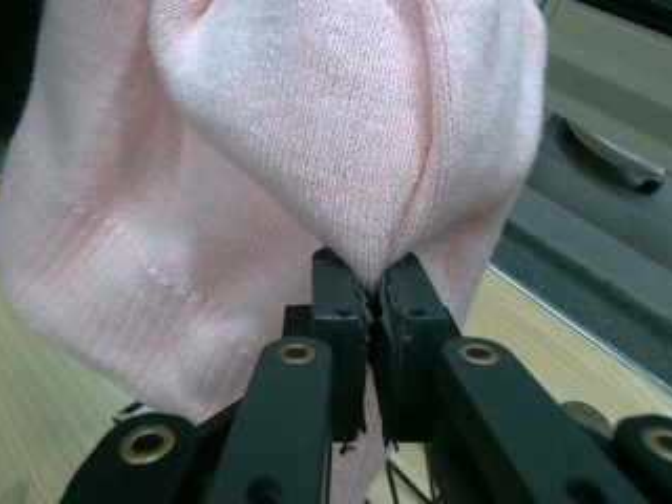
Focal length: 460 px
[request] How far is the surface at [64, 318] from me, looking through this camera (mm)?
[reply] Approx. 154 mm.
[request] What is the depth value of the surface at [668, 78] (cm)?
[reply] Approx. 105 cm.
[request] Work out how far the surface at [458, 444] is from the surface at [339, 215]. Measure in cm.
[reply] Approx. 5 cm.
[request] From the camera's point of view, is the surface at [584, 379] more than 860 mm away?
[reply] No.
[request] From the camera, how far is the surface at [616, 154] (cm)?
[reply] Approx. 157 cm.
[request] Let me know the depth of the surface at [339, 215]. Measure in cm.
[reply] Approx. 9 cm.
